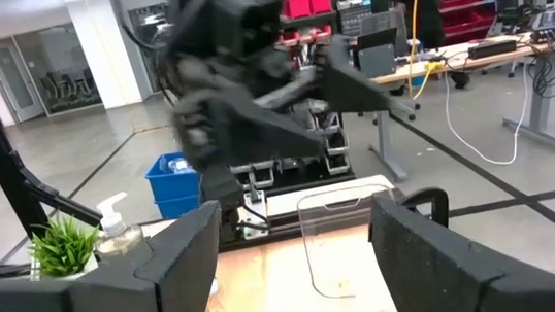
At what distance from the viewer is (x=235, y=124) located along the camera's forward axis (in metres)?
0.233

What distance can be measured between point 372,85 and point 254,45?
0.100m

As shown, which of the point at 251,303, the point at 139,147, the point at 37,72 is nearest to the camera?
the point at 251,303

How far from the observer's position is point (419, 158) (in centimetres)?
280.7

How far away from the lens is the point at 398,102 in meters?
0.253

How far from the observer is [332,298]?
1.736 ft

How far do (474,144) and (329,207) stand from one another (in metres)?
2.597

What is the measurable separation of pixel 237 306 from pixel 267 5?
0.471 m

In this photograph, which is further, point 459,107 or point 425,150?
point 459,107

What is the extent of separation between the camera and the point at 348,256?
2.007 ft

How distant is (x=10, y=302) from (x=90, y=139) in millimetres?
5513

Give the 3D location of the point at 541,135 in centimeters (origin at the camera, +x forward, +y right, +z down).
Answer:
(266.8, 204.7, -16.1)

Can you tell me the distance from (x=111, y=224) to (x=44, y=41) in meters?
6.330

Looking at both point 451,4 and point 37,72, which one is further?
point 37,72

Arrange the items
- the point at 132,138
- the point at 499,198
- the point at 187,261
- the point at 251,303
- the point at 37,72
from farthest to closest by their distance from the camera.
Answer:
the point at 37,72, the point at 132,138, the point at 499,198, the point at 251,303, the point at 187,261

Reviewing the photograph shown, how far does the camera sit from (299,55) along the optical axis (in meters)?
2.134

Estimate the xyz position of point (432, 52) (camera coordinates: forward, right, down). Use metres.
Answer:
(2.454, 1.123, -0.757)

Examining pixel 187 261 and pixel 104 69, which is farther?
pixel 104 69

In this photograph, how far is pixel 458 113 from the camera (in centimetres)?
354.7

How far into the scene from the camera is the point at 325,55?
11.65 inches

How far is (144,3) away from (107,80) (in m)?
1.508

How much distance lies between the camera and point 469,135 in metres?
3.010

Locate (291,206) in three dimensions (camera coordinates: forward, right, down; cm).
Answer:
(77.3, 3.1, 11.7)
